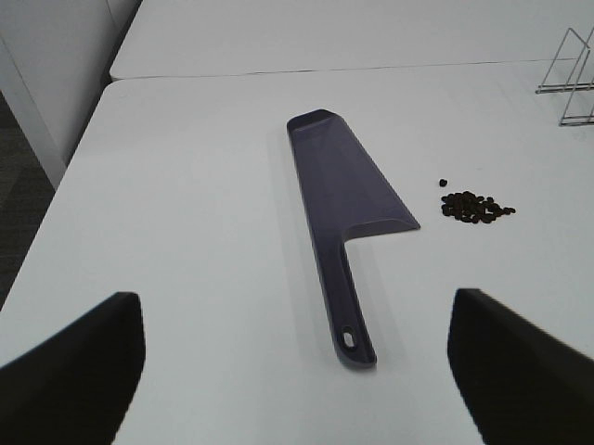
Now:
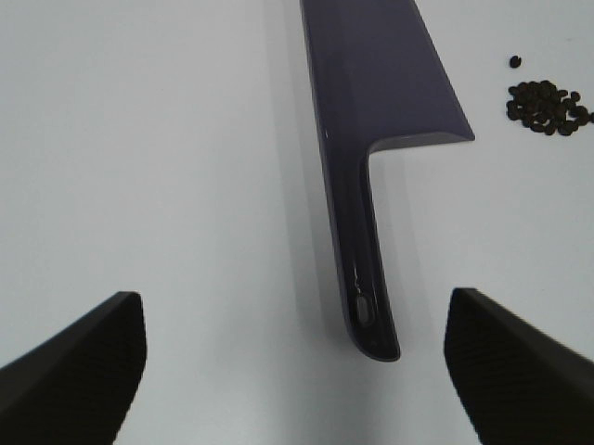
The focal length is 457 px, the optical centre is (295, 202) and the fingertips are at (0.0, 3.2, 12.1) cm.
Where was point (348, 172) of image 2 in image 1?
[331, 250]
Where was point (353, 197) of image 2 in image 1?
[335, 265]
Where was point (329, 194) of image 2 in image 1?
[318, 265]
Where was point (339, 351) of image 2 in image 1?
[331, 372]
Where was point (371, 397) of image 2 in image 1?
[359, 403]
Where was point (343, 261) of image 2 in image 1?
[331, 306]
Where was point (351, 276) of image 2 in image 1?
[337, 315]
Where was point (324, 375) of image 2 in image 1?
[320, 389]
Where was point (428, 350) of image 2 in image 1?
[402, 369]
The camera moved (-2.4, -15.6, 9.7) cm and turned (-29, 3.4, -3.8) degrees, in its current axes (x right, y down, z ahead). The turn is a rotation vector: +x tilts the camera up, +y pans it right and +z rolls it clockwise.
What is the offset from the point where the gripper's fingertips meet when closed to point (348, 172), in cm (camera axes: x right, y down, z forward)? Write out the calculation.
Same point in image 1: (331, 250)
Lens distortion: small
Corrected for the turn = (331, 250) rotated by (29, -3.4, 3.8) degrees = (310, 10)
Parallax in y = 10 - 172 = -162 px
Pixels from centre = 10 - 202 = -192 px
Depth = (focal length · move down - pixels from centre · move ahead) / parallax = (457 · (-15.6) - (-192) · 9.7) / (-162) = (-7129.2 - (-1862.4)) / (-162) = -5266.8 / (-162) = 32.5 cm
Right of the camera = (x - centre x) · depth / focal length = (348 - 295) · 32.5 / 457 = 3.8 cm
Down from the camera = (y - centre y) · depth / focal length = (172 - 202) · 32.5 / 457 = -2.1 cm
From the fingertips = (right, down, depth) - fingertips = (3.8, -2.1, 32.5) - (0.0, 3.2, 12.1) = (3.8, -5.3, 20.4) cm
Is that point where the fingertips would close? no
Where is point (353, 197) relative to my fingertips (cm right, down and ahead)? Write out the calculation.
Same point in image 1: (335, 265)
Lens distortion: small
Corrected for the turn = (335, 265) rotated by (29, -3.4, 3.8) degrees = (312, 27)
Parallax in y = 27 - 197 = -170 px
Pixels from centre = 27 - 202 = -175 px
Depth = (focal length · move down - pixels from centre · move ahead) / parallax = (457 · (-15.6) - (-175) · 9.7) / (-170) = (-7129.2 - (-1697.5)) / (-170) = -5431.7 / (-170) = 32.0 cm
Right of the camera = (x - centre x) · depth / focal length = (353 - 295) · 32.0 / 457 = 4.1 cm
Down from the camera = (y - centre y) · depth / focal length = (197 - 202) · 32.0 / 457 = -0.4 cm
From the fingertips = (right, down, depth) - fingertips = (4.1, -0.4, 32.0) - (0.0, 3.2, 12.1) = (4.1, -3.6, 19.9) cm
Is that point where the fingertips would close? no
